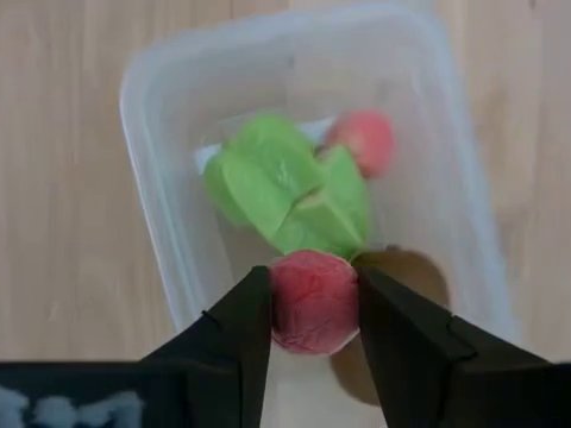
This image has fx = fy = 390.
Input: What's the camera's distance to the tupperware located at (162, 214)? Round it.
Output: 18 centimeters
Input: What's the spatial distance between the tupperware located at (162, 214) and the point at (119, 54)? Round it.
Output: 8 centimeters
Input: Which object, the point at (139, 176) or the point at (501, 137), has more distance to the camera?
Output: the point at (501, 137)
